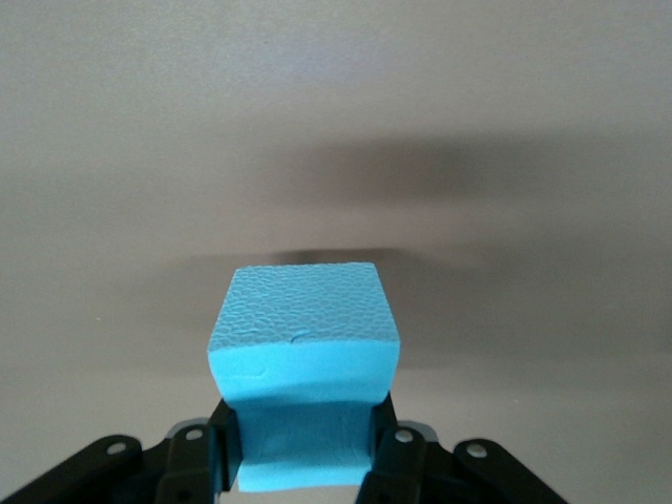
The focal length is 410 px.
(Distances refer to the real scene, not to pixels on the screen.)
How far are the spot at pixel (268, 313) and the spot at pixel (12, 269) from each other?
Around 189 millimetres.

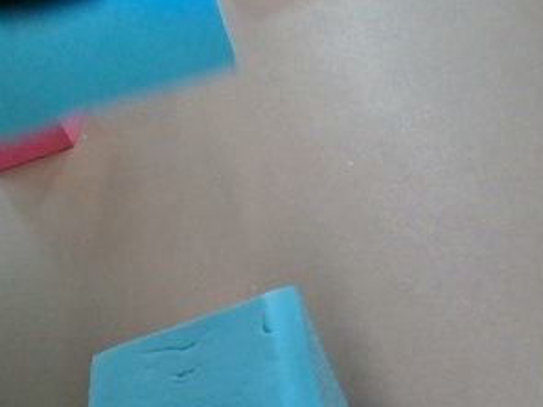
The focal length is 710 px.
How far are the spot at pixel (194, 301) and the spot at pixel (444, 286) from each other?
Around 108 millimetres.

